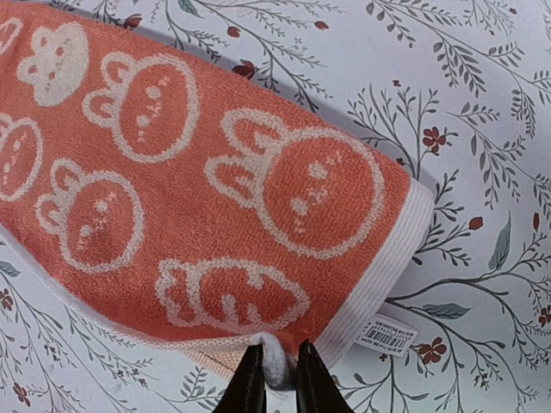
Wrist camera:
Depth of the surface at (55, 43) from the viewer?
5 inches

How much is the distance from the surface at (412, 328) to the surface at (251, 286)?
3 inches

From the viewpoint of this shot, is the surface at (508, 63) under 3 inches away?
no

